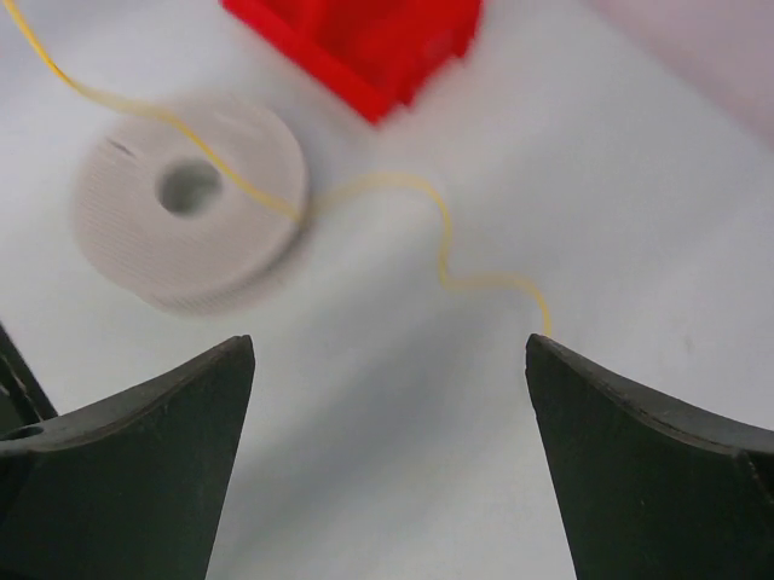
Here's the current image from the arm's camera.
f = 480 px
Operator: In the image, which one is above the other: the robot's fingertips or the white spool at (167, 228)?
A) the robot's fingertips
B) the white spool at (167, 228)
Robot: B)
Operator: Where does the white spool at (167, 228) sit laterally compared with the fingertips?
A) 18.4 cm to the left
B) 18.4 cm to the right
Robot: A)
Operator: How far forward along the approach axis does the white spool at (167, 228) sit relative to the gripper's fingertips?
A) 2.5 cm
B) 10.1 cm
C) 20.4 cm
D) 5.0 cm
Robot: C)
